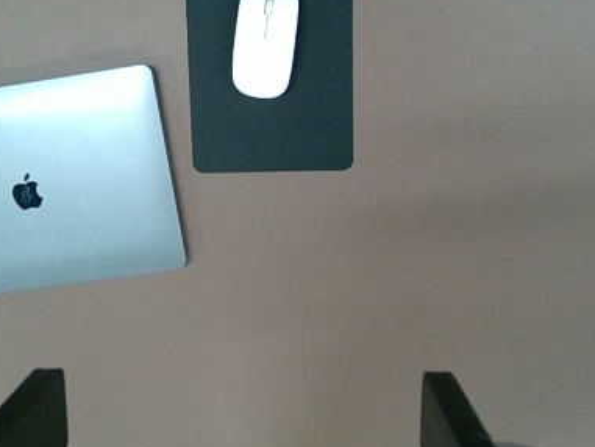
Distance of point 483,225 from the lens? About 64.0 centimeters from the camera.
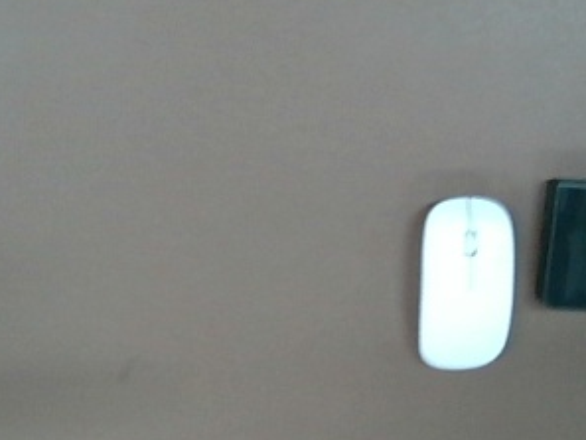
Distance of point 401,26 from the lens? About 47.1 centimeters from the camera.
